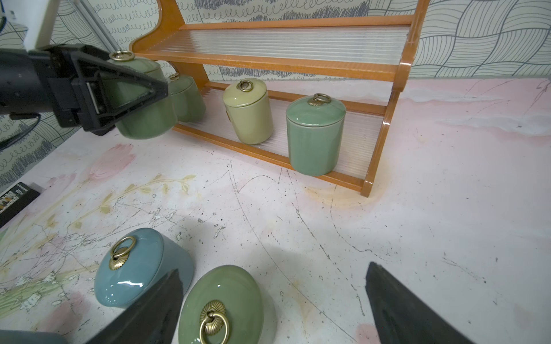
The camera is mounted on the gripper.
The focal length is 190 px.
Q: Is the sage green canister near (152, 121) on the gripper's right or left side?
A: Left.
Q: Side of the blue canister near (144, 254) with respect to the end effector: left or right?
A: Left.
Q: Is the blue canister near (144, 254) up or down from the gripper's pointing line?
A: Down.
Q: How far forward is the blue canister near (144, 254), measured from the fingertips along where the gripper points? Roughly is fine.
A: Approx. 80 millimetres.
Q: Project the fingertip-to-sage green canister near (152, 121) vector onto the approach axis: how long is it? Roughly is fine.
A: Approx. 178 millimetres.
